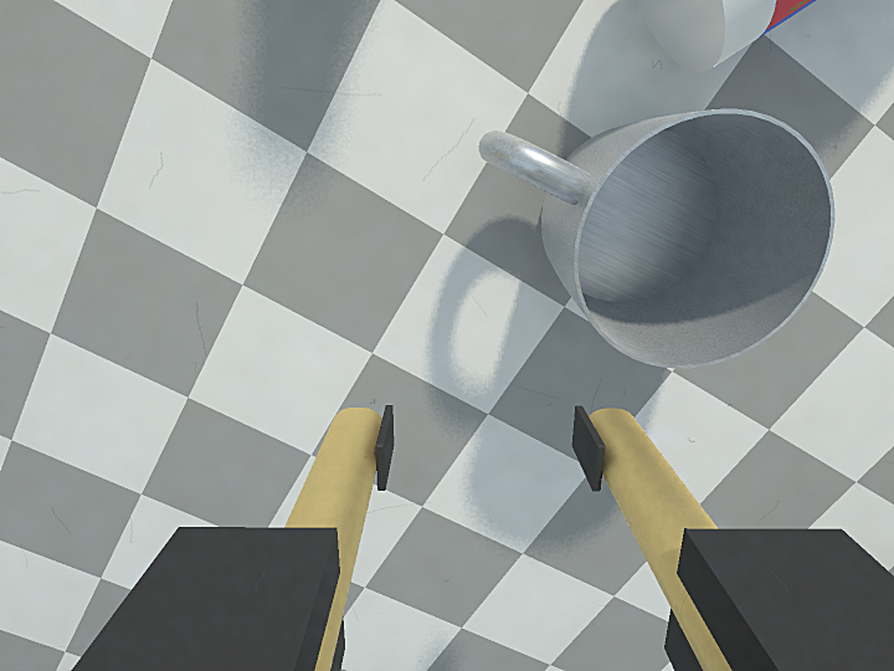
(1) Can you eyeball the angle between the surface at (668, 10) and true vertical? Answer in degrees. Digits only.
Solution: 0
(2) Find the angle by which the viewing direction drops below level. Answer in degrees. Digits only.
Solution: 69
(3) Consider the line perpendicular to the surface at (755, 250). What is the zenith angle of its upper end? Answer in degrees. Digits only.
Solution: 87
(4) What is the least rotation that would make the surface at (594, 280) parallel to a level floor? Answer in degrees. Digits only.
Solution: 0
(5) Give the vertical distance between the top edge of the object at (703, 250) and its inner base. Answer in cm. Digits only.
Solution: 5.7
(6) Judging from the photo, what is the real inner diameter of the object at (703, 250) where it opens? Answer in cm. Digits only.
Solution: 7.2
